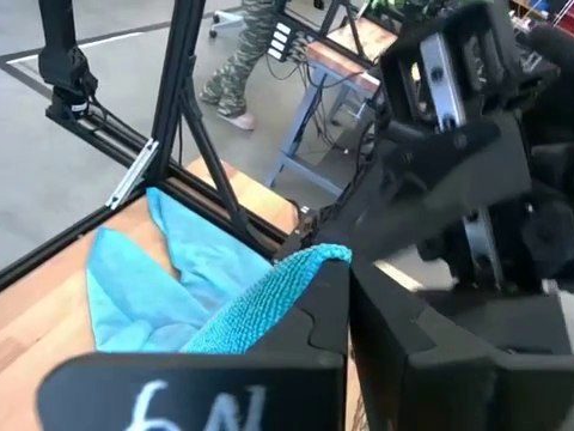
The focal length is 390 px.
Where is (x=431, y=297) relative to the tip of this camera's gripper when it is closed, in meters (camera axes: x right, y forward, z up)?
(0.045, 0.048, -0.016)

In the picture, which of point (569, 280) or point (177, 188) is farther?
point (177, 188)

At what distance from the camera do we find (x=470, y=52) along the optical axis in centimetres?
15.5

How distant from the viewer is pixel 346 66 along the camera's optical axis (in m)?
1.892

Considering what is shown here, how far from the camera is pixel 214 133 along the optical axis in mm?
2335

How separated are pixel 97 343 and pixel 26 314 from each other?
0.109m

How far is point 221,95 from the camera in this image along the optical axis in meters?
2.556

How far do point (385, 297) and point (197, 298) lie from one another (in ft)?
2.023

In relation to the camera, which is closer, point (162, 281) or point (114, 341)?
point (114, 341)

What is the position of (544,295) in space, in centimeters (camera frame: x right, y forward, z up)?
(9.9, 14.4, -3.0)

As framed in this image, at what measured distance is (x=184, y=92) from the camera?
67.9cm

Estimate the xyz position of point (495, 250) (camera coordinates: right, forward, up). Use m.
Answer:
(0.089, 0.161, -0.015)

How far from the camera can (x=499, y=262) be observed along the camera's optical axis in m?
0.161

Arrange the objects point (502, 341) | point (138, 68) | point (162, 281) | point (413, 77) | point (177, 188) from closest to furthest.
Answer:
point (502, 341)
point (413, 77)
point (162, 281)
point (177, 188)
point (138, 68)

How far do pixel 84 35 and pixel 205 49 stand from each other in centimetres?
88.1

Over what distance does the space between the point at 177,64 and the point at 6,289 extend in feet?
1.416

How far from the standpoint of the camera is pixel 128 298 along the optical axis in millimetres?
616

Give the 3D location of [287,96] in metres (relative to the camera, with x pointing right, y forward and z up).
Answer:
(0.008, 3.035, 0.938)

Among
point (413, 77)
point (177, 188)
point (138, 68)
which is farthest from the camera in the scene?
point (138, 68)

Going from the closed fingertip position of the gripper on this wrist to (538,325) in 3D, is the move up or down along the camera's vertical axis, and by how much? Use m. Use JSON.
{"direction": "down", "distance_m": 0.023}

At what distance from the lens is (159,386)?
0.034 metres

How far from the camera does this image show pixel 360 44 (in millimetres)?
2027

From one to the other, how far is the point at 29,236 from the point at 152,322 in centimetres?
126.7

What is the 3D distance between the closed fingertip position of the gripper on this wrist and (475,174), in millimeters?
67

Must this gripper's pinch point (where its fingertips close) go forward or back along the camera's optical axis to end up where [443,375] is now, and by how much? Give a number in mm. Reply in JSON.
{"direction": "back", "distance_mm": 56}

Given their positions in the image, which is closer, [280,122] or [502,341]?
[502,341]

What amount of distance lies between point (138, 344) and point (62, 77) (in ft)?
1.812
